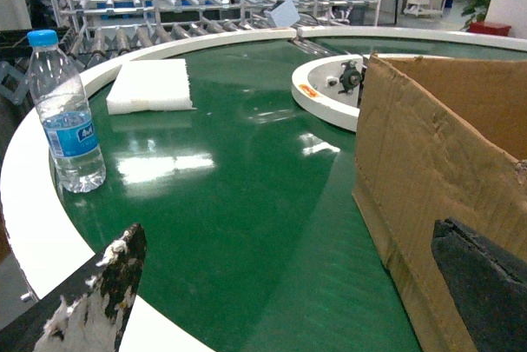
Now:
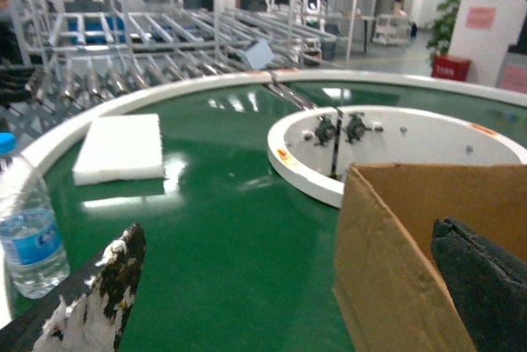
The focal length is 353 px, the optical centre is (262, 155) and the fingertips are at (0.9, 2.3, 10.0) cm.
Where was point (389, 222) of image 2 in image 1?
[406, 87]
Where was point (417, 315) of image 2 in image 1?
[429, 156]
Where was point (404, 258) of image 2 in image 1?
[419, 112]
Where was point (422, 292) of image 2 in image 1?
[435, 132]
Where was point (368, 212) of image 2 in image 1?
[387, 89]
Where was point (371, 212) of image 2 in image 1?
[389, 88]
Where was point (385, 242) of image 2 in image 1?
[402, 108]
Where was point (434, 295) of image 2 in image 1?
[446, 127]
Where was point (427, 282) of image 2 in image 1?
[440, 120]
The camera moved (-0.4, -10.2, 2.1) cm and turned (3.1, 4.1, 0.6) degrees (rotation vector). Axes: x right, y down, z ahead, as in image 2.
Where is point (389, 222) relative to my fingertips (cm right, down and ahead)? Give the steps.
Match in image 1: (406, 87)
Lens distortion: small
With the camera's turn undone = (406, 87) rotated by (-3.1, -4.1, -0.6) degrees = (376, 107)
Parallax in y = 107 - 222 = -115 px
Pixels from centre = 107 - 155 = -48 px
Depth = (focal length * move down - pixels from centre * move ahead) / parallax = (353 * (-10.2) - (-48) * 2.1) / (-115) = (-3600.6 - (-100.8)) / (-115) = -3499.8 / (-115) = 30.4 cm
Right of the camera = (x - centre x) * depth / focal length = (389 - 262) * 30.4 / 353 = 10.9 cm
Down from the camera = (y - centre y) * depth / focal length = (222 - 155) * 30.4 / 353 = 5.8 cm
From the fingertips = (right, down, depth) - fingertips = (10.9, 5.8, 30.4) - (0.9, 2.3, 10.0) = (10.0, 3.5, 20.4) cm
Between the fingers? no
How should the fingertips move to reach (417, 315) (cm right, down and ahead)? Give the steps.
Match in image 1: (429, 156)
Lens distortion: small
With the camera's turn undone = (429, 156) rotated by (-3.1, -4.1, -0.6) degrees = (399, 173)
Parallax in y = 173 - 315 = -142 px
Pixels from centre = 173 - 155 = 18 px
Depth = (focal length * move down - pixels from centre * move ahead) / parallax = (353 * (-10.2) - 18 * 2.1) / (-142) = (-3600.6 - 37.8) / (-142) = -3638.4 / (-142) = 25.6 cm
Right of the camera = (x - centre x) * depth / focal length = (417 - 262) * 25.6 / 353 = 11.2 cm
Down from the camera = (y - centre y) * depth / focal length = (315 - 155) * 25.6 / 353 = 11.6 cm
From the fingertips = (right, down, depth) - fingertips = (11.2, 11.6, 25.6) - (0.9, 2.3, 10.0) = (10.3, 9.3, 15.6) cm
Between the fingers? no
